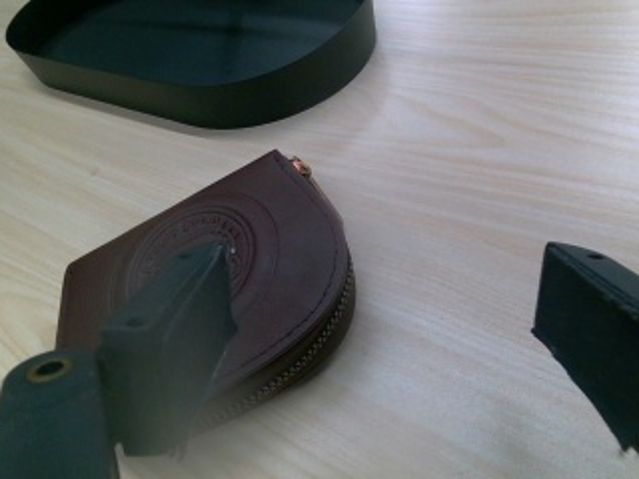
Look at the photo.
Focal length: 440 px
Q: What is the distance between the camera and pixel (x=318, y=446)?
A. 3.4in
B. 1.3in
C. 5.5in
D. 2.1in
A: C.
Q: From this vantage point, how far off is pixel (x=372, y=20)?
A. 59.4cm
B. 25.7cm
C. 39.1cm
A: B.
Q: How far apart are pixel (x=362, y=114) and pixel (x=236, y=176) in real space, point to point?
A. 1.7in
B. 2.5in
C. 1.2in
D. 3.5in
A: D.
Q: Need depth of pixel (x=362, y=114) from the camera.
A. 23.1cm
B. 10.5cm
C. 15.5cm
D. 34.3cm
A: A.
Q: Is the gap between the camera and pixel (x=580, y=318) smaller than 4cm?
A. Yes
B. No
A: B.
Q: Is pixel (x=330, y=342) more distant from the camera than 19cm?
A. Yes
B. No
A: B.
